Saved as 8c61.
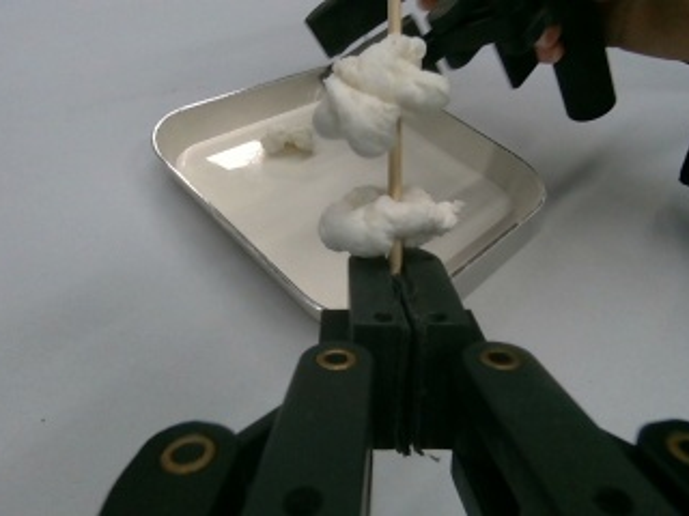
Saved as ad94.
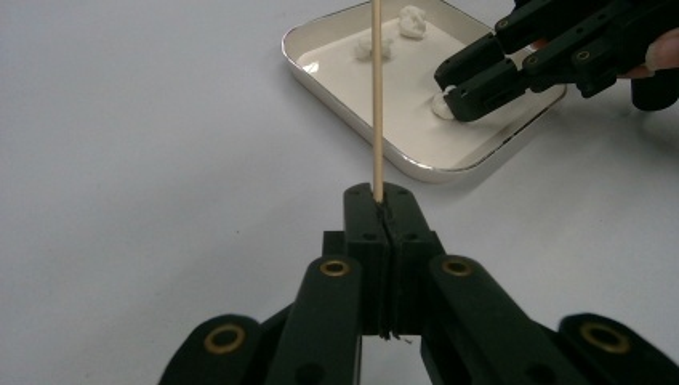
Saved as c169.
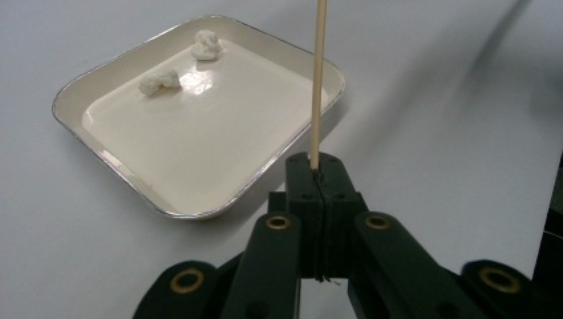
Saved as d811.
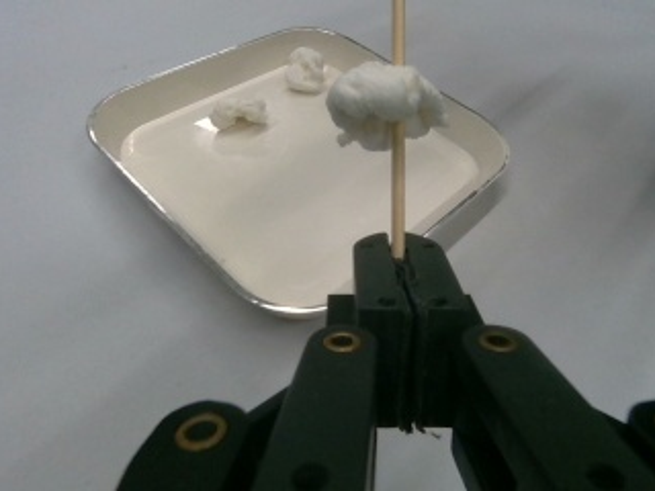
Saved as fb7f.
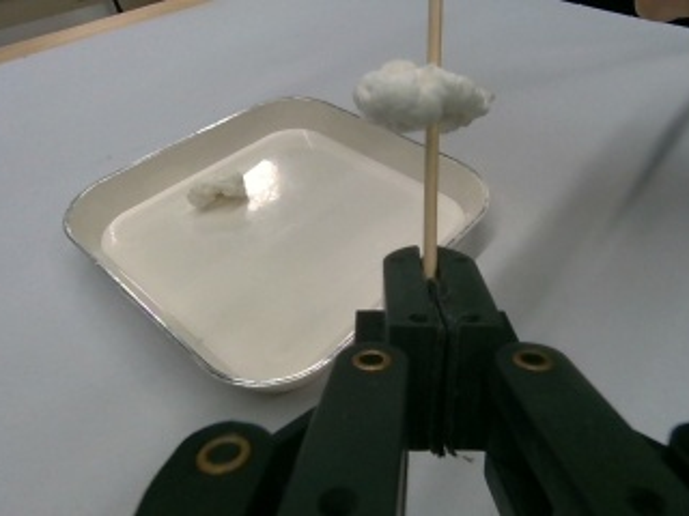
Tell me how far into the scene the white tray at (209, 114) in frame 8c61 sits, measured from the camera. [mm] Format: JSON {"result_mm": 236}
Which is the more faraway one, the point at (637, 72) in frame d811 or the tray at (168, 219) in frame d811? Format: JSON {"result": "point at (637, 72) in frame d811"}
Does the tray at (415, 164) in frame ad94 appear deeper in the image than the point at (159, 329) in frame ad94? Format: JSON {"result": true}
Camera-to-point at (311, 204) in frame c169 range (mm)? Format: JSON {"result_mm": 78}
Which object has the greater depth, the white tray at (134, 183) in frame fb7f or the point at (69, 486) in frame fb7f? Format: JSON {"result": "white tray at (134, 183) in frame fb7f"}
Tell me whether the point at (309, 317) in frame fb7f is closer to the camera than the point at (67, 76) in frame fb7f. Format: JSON {"result": true}
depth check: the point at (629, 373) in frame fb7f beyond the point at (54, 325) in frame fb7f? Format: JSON {"result": false}
